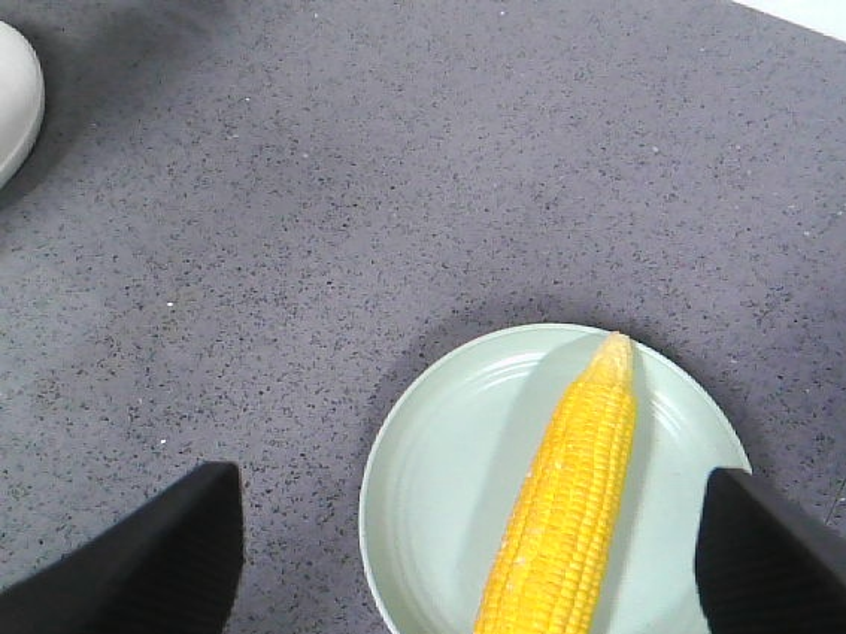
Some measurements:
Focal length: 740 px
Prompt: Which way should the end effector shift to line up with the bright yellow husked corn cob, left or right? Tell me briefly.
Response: Pretty sure it's right.

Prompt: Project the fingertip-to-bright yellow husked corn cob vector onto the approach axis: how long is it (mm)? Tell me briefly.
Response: Roughly 165 mm.

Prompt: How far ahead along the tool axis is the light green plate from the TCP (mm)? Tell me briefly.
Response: Looks like 250 mm.

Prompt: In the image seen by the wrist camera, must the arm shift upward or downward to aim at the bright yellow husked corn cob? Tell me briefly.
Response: It's down.

